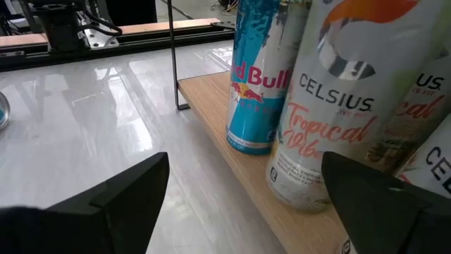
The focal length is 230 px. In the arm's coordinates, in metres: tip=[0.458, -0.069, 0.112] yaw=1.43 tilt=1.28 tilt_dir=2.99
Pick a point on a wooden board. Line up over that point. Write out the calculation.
Wooden board: pixel (311, 233)
Going straight down, the gripper lands: below the image
Error right in the image ≈ 0.051 m
Error up in the image ≈ 0.002 m
Image right, in the arm's axes = (cos(yaw), sin(yaw)) = (cos(1.43), sin(1.43)) = (0.140, 0.990)
Image up, in the arm's axes = (-sin(yaw), cos(yaw)) = (-0.990, 0.140)
Move = error right * image right + error up * image up = 0.051 * (0.140, 0.990) + 0.002 * (-0.990, 0.140) = (0.005, 0.051) m
New position = tip + move = (0.458, -0.069) + (0.005, 0.051) = (0.463, -0.018) m
Length of the move = sqrt(0.005^2 + 0.051^2) = 0.051 m
Lined up already (within 0.02 m)? 0.051 >= 0.02, so no
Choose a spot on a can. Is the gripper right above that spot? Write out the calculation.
Can: pixel (271, 20)
Going straight down, the gripper lands: below the image
Error right in the image ≈ 0.016 m
Error up in the image ≈ 0.068 m
Image right, in the arm's axes = (cos(yaw), sin(yaw)) = (cos(1.43), sin(1.43)) = (0.140, 0.990)
Image up, in the arm's axes = (-sin(yaw), cos(yaw)) = (-0.990, 0.140)
Move = error right * image right + error up * image up = 0.016 * (0.140, 0.990) + 0.068 * (-0.990, 0.140) = (-0.065, 0.025) m
New position = tip + move = (0.458, -0.069) + (-0.065, 0.025) = (0.393, -0.044) m
Length of the move = sqrt((-0.065)^2 + 0.025^2) = 0.070 m
Lined up (within 0.02 m)? 0.070 >= 0.02, so no
